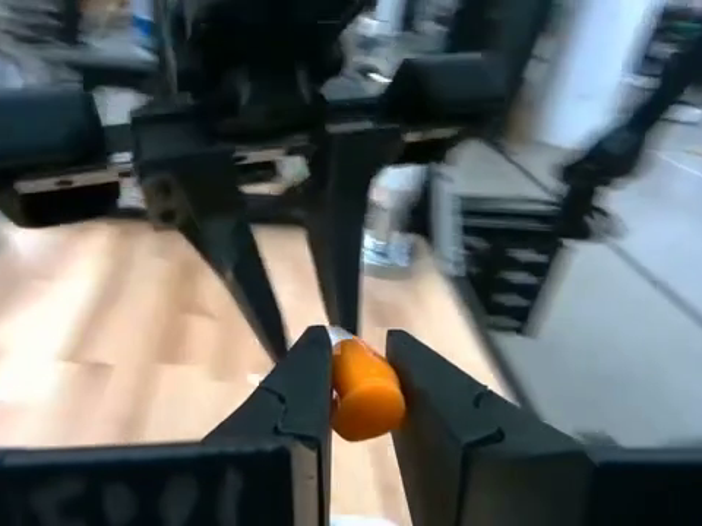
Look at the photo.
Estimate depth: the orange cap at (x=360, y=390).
Roughly 8.5 centimetres
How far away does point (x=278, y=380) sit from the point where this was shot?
Roughly 7.8 centimetres
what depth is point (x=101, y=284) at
Roughly 50.4 centimetres
